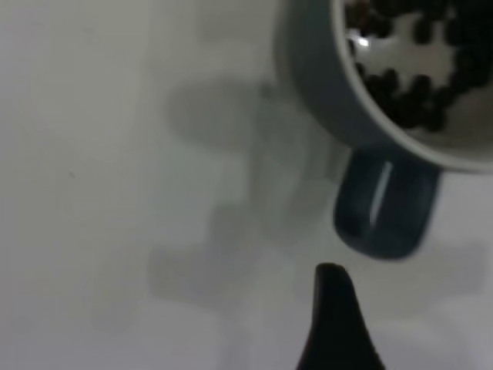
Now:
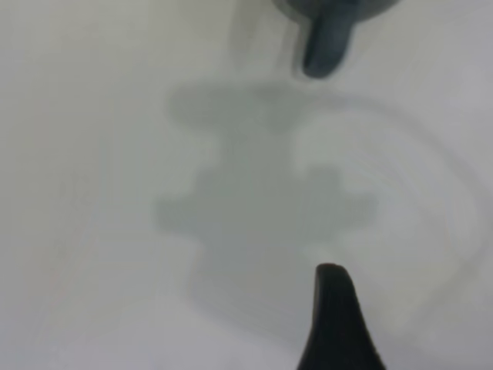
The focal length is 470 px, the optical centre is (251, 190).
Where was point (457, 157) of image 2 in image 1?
out of view
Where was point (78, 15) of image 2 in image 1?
out of view
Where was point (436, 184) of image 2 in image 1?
out of view
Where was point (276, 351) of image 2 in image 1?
out of view
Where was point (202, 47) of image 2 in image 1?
out of view
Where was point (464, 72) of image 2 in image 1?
out of view
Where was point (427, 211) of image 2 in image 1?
out of view
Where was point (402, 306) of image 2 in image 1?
out of view
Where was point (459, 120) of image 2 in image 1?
out of view
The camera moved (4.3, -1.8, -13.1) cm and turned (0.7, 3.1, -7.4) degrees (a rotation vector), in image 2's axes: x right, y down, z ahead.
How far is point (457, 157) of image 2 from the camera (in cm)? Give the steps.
In image 1: out of view, so can't triangulate
Depth by eye ≈ 34.0 cm
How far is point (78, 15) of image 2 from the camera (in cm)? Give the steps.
In image 1: out of view, so can't triangulate
Depth by eye ≈ 31.4 cm
